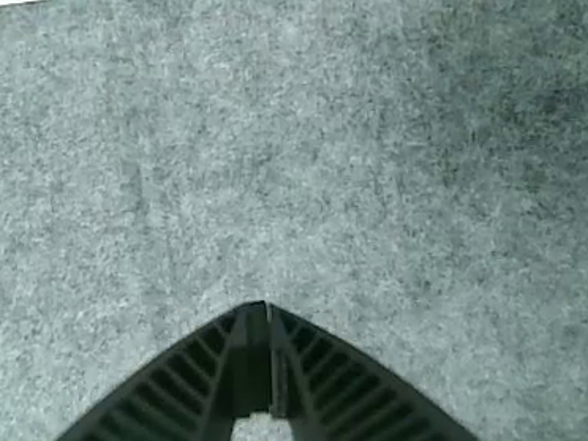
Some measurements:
Report the depth value at the point at (422,5). Answer in m.
Answer:
0.221
Estimate depth: the point at (449,11). Answer in m.
Answer:
0.219
What's the depth of the point at (460,369) in this frame in m?
Answer:
0.223
Please report the distance between the lens and the point at (467,76). Answer in m.
Answer:
0.220
What distance separates the point at (438,222) from the camera in m?
Answer:
0.223
Can you tell how far the point at (509,307) is from the camera in m?
Answer:
0.220
